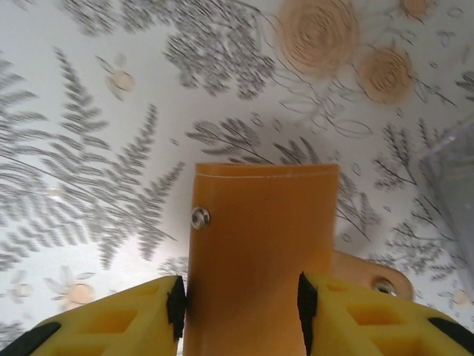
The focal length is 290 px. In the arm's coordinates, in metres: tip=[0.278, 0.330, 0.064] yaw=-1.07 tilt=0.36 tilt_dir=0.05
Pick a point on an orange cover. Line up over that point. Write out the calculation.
Orange cover: pixel (269, 233)
Spot straight below the gripper: (239, 278)
Error right in the picture ≈ 0.012 m
Error up in the picture ≈ 0.014 m
Picture right, in the arm's axes = (cos(yaw), sin(yaw)) = (cos(-1.07), sin(-1.07)) = (0.480, -0.877)
Picture up, in the arm's axes = (-sin(yaw), cos(yaw)) = (0.877, 0.480)
Move = error right * picture right + error up * picture up = 0.012 * (0.480, -0.877) + 0.014 * (0.877, 0.480) = (0.018, -0.004) m
New position = tip + move = (0.278, 0.330) + (0.018, -0.004) = (0.296, 0.326) m
Length of the move = sqrt(0.018^2 + (-0.004)^2) = 0.018 m
Lined up before moving (within 0.02 m)? 0.018 < 0.02, so yes
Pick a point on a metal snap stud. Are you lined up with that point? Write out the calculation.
Metal snap stud: pixel (200, 215)
Spot straight below the gripper: (239, 278)
Error right in the picture ≈ -0.013 m
Error up in the picture ≈ 0.023 m
Picture right, in the arm's axes = (cos(yaw), sin(yaw)) = (cos(-1.07), sin(-1.07)) = (0.480, -0.877)
Picture up, in the arm's axes = (-sin(yaw), cos(yaw)) = (0.877, 0.480)
Move = error right * picture right + error up * picture up = -0.013 * (0.480, -0.877) + 0.023 * (0.877, 0.480) = (0.014, 0.022) m
New position = tip + move = (0.278, 0.330) + (0.014, 0.022) = (0.292, 0.352) m
Length of the move = sqrt(0.014^2 + 0.022^2) = 0.026 m
Lined up (within 0.02 m)? 0.026 >= 0.02, so no
